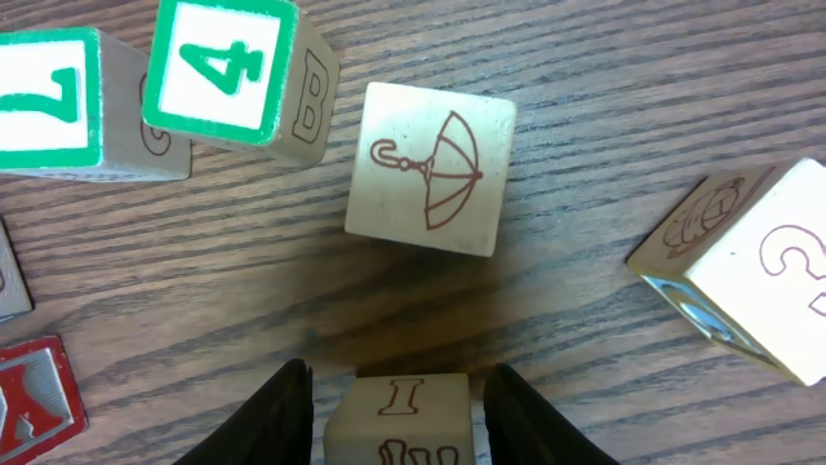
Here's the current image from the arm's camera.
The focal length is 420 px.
If someone meant to list the umbrella cube @ x=436, y=134 and the letter cube @ x=732, y=257 from right to left but mistakenly went left to right, which would they name first, the letter cube @ x=732, y=257 or the umbrella cube @ x=436, y=134?
Answer: the umbrella cube
Suppose the picture is spun 180°: on which side of the letter cube @ x=732, y=257 does the umbrella cube @ x=436, y=134 land, right or left?
Answer: right
Sorting by position in the frame with the lowest in the image listed first, which of the umbrella cube @ x=436, y=134 or the letter cube @ x=732, y=257 comes first?
Answer: the letter cube
If this photo were flipped upside down, would the letter cube @ x=732, y=257 appear below the animal-picture cube @ x=400, y=420?
Answer: yes
In a NumPy image array indexed as img[row, col] with row 0 at the top, is the row index of the umbrella cube @ x=436, y=134 larger than that of the animal-picture cube @ x=400, y=420?
Answer: no
